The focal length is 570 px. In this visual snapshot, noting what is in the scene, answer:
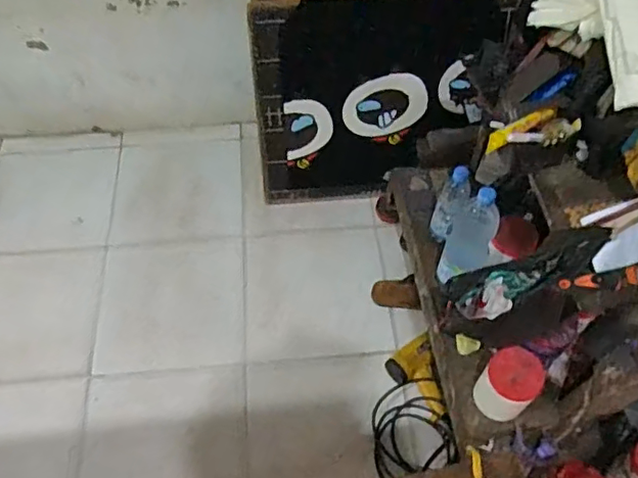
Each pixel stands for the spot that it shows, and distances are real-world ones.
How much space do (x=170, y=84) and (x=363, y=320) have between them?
960 millimetres

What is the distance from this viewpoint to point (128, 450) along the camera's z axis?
1.42 m

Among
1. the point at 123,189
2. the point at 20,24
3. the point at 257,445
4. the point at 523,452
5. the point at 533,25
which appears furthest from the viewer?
the point at 123,189

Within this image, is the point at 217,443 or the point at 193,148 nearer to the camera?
the point at 217,443

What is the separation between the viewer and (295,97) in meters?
1.62

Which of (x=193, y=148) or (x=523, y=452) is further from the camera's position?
(x=193, y=148)

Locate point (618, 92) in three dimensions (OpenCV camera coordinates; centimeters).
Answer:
(43.3, -21.2, 82.9)

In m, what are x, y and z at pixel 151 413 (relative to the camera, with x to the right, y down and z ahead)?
(-0.429, 0.447, 1.468)

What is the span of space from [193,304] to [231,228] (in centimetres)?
27.3

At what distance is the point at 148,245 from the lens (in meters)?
1.63

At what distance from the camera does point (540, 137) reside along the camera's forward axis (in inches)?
36.65

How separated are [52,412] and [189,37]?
1104mm

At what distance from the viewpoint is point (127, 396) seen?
148.2 centimetres

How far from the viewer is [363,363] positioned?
154.0 centimetres

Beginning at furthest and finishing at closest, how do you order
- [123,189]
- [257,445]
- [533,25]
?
[123,189]
[257,445]
[533,25]

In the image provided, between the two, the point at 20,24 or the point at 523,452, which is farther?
the point at 20,24

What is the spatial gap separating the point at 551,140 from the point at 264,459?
992 millimetres

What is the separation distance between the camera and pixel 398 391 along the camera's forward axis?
57.78 inches

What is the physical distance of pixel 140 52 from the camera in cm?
174.6

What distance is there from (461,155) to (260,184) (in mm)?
643

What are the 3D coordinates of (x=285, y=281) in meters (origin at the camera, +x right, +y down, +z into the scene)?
(-0.100, 0.127, 1.717)

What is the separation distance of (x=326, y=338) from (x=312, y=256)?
0.28m

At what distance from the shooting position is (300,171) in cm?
175.3
